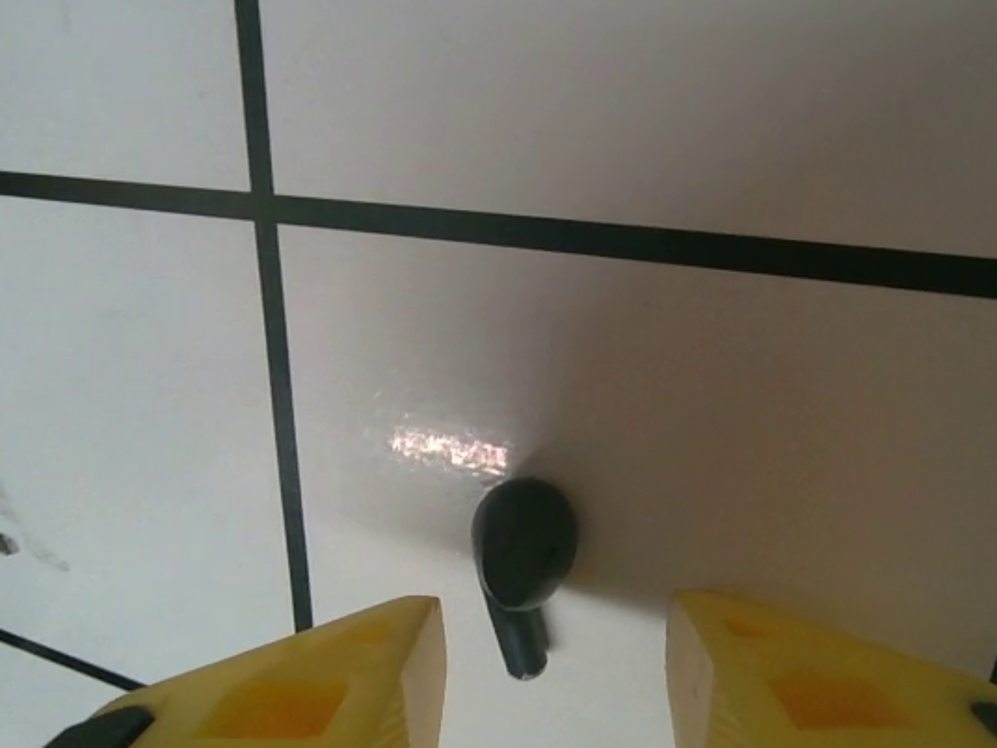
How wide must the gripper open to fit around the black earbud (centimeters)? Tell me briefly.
Approximately 1.1 cm.

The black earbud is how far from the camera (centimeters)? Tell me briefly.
Around 9.3 cm.

